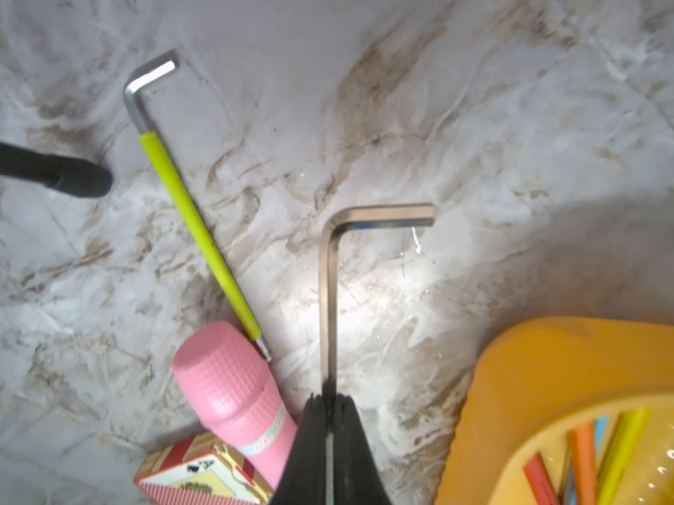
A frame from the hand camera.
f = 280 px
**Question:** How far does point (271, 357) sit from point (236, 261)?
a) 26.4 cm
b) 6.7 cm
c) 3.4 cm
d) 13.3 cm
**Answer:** b

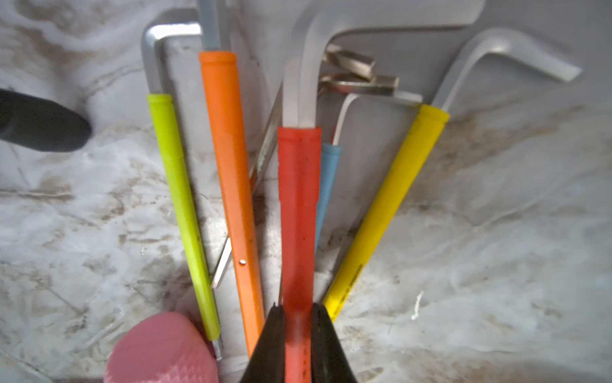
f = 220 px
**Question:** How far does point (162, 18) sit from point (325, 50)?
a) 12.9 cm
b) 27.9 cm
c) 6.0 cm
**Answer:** c

